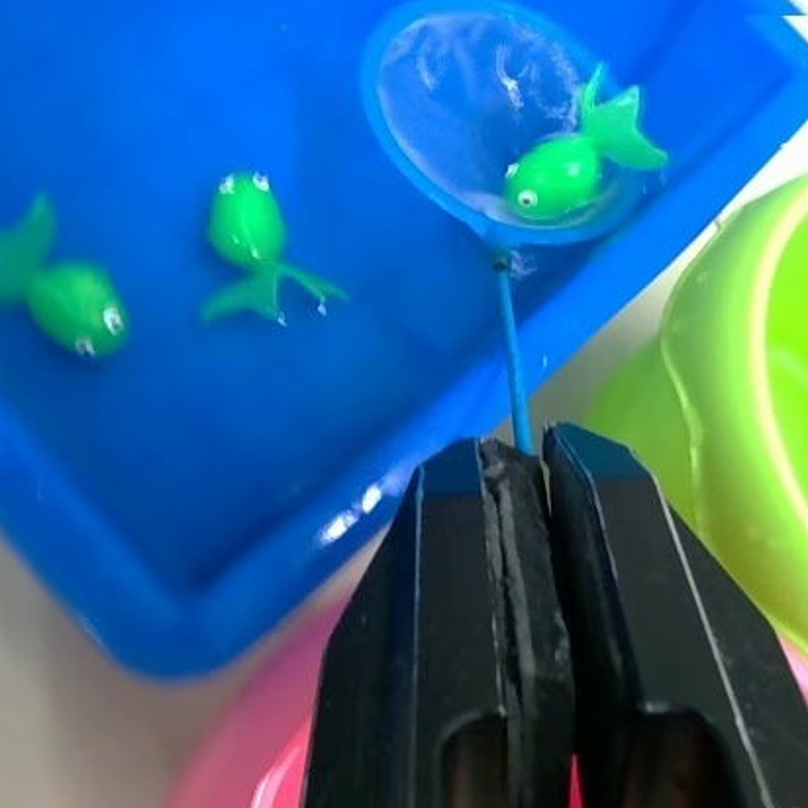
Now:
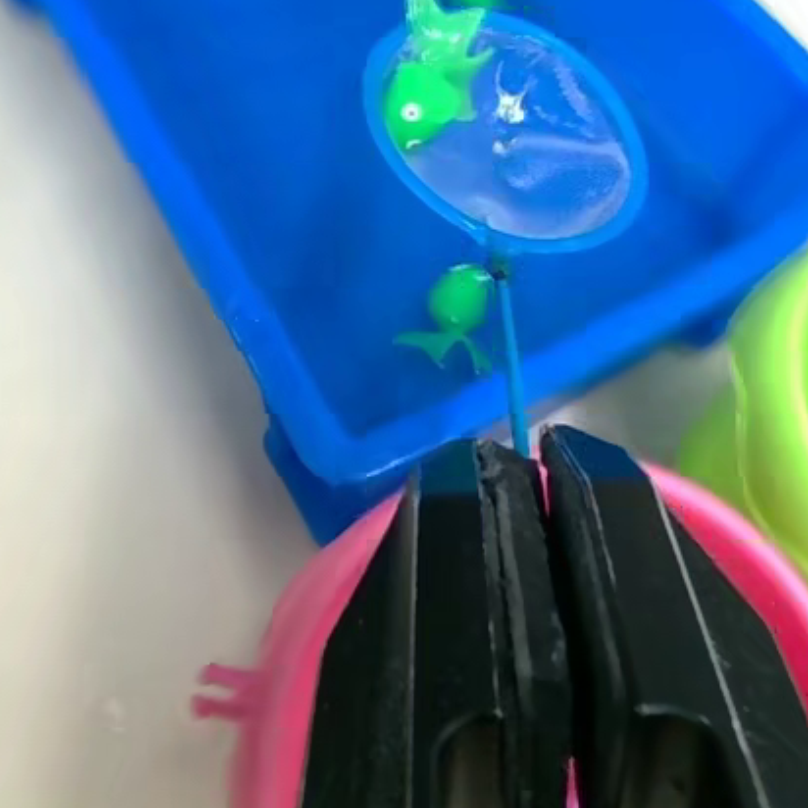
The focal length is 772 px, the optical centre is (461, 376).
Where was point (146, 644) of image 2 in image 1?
out of view
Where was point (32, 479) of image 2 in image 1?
out of view
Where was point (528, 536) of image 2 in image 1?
on the gripper
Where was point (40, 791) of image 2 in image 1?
out of view
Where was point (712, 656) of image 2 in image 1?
on the gripper
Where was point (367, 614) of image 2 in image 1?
on the gripper
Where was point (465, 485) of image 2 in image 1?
on the gripper
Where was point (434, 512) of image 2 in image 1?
on the gripper
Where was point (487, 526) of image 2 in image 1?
on the gripper
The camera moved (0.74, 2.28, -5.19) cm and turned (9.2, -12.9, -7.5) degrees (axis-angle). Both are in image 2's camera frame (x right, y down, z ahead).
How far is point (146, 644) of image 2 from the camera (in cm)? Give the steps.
Match in image 1: out of view, so can't triangulate
Depth by eye ~ 20.5 cm
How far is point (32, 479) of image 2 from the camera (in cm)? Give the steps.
Match in image 1: out of view, so can't triangulate
Depth by eye ~ 22.1 cm
